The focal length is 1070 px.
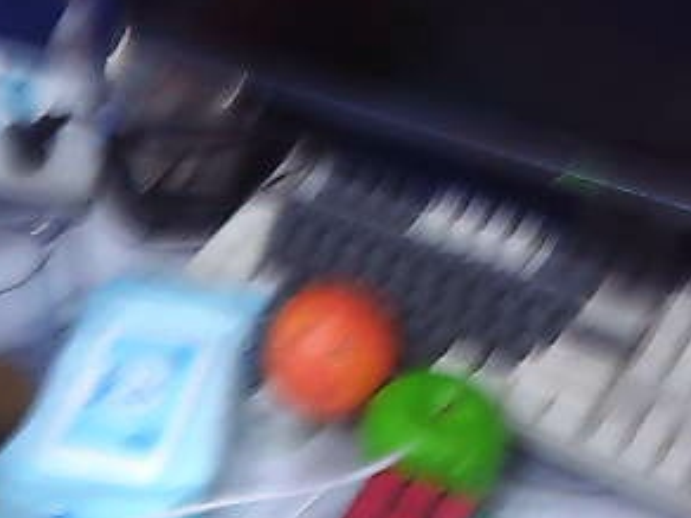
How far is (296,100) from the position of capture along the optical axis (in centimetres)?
62.8

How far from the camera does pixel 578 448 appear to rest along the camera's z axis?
1.969 feet

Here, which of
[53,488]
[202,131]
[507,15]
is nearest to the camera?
[507,15]

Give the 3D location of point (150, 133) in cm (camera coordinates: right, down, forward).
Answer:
(-14.1, -9.0, 77.4)

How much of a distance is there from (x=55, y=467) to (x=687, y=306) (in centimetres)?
38.0

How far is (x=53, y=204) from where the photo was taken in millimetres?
847

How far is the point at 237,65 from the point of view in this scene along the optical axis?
2.093 feet

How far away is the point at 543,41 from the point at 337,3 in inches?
4.50

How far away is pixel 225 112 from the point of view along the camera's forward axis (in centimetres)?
74.2

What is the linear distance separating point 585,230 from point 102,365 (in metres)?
0.316

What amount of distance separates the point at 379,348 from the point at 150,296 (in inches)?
6.82

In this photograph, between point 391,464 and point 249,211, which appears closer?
point 391,464

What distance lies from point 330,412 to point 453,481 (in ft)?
0.278

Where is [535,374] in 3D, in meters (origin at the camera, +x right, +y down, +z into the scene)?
(0.111, 0.068, 0.633)

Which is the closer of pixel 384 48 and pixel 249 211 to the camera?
pixel 384 48

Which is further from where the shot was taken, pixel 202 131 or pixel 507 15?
pixel 202 131

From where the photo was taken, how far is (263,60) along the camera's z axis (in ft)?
2.045

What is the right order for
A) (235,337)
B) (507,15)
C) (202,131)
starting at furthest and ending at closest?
(202,131), (235,337), (507,15)

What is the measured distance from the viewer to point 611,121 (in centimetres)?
52.3

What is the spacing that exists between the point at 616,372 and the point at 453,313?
0.104m

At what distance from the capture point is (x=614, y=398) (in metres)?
0.619

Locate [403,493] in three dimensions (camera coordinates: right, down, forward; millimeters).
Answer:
(30, 120, 547)

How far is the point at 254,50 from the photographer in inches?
24.53
